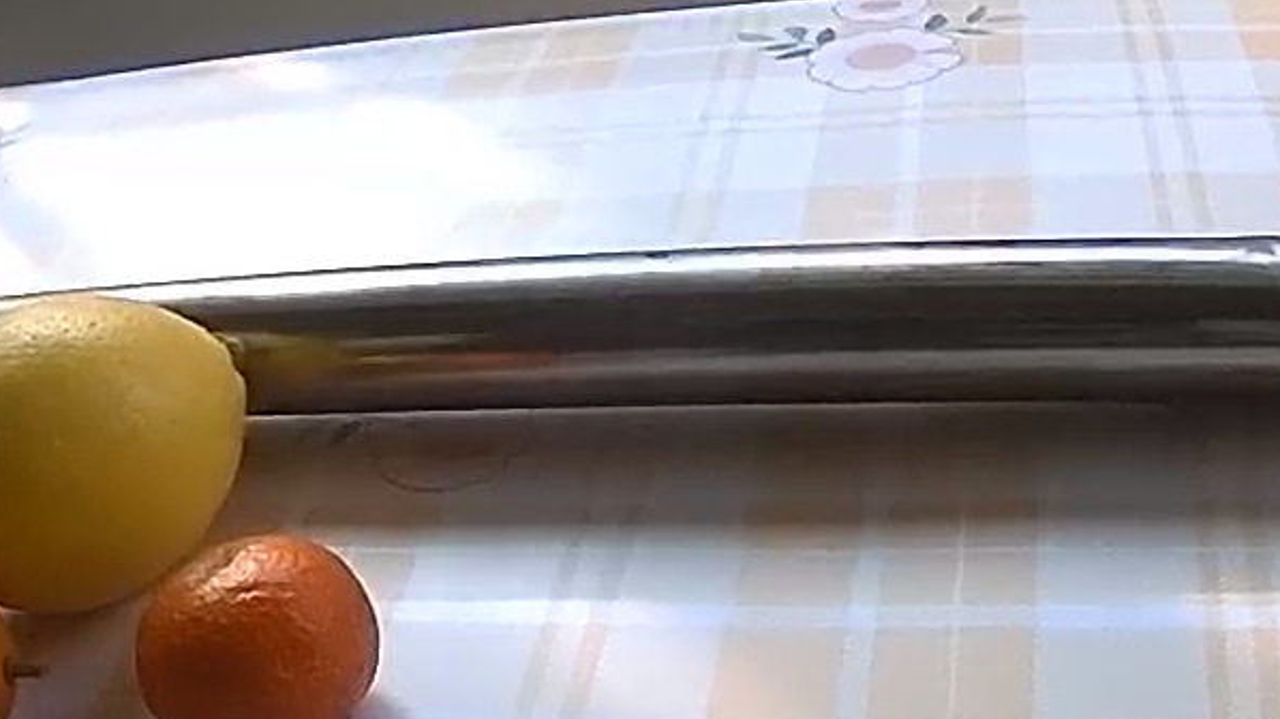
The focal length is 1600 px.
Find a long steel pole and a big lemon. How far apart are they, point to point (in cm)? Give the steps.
Long steel pole: at (1054, 319), depth ≈ 25.2 cm
Big lemon: at (73, 450), depth ≈ 26.3 cm
Difference across the image ≈ 16.5 cm
Depth difference = 26.3 - 25.2 = 1.1 cm
Distance = √(difference across the image² + depth difference²) = √(16.5² + 1.1²) = 16.5 cm
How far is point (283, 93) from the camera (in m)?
0.45
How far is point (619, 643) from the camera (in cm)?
25.4
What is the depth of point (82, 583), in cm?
27.2
